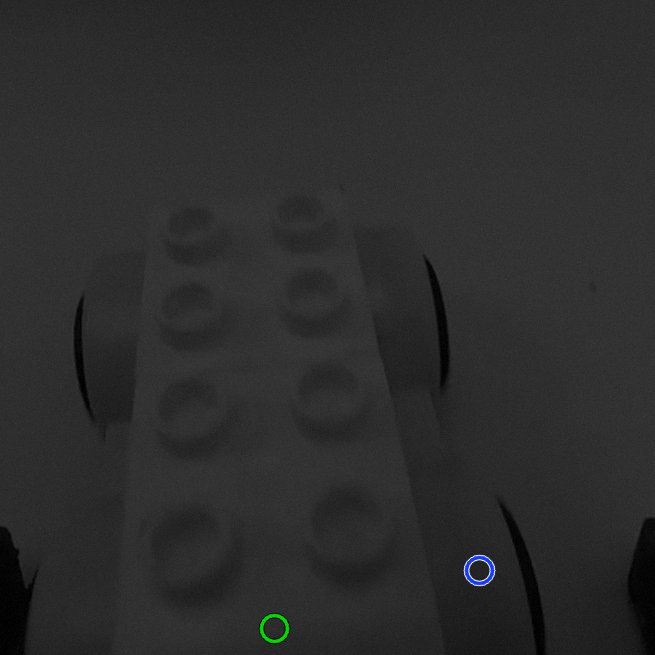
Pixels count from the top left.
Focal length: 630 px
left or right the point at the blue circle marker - Right.
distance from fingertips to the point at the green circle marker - 3.5 centimeters.
